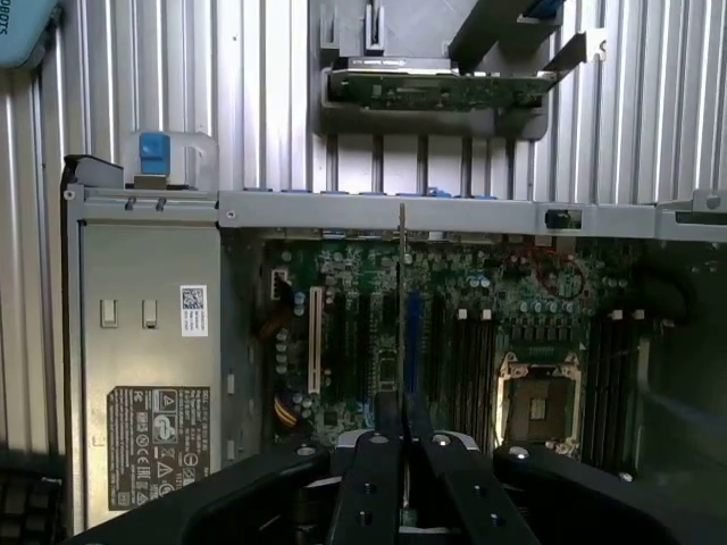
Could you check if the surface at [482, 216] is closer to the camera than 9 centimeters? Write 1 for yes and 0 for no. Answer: 0
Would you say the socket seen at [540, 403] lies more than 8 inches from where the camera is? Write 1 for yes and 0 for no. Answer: 1
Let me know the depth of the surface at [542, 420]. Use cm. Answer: 39.7 centimeters.
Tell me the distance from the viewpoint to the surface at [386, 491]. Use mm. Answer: 84 millimeters.
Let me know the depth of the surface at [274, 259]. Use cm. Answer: 36.8 centimeters.
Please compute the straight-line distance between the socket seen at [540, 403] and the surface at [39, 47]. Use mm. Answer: 500 millimeters.
